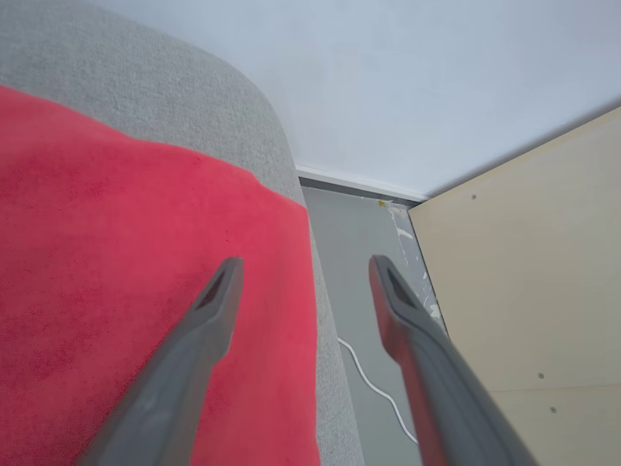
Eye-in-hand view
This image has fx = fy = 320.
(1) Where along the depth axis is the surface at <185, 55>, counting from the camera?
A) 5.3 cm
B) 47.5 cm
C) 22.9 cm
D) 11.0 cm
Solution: C
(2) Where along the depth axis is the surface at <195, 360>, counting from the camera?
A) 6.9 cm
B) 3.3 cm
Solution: A
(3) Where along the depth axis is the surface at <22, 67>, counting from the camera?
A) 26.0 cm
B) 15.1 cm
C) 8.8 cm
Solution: B
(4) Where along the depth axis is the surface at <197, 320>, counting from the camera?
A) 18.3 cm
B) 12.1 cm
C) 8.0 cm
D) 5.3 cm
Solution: C
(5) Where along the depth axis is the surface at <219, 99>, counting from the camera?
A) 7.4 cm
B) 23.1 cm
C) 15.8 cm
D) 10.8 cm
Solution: B
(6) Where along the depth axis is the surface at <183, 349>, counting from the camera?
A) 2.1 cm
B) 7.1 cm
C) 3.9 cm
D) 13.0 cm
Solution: B
